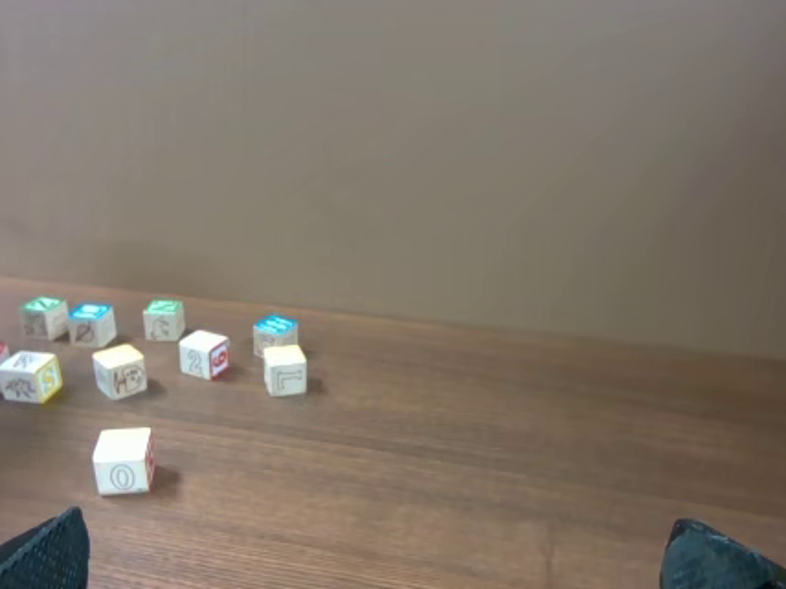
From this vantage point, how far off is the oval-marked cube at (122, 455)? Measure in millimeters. 359 mm
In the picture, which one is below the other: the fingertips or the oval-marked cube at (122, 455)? the fingertips
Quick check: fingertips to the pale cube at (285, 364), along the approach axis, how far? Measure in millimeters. 352 mm
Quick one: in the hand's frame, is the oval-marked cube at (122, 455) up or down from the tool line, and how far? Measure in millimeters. down 148 mm
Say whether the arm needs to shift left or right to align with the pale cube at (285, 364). left
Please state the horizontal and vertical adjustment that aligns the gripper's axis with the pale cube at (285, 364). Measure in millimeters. left 75 mm, down 154 mm
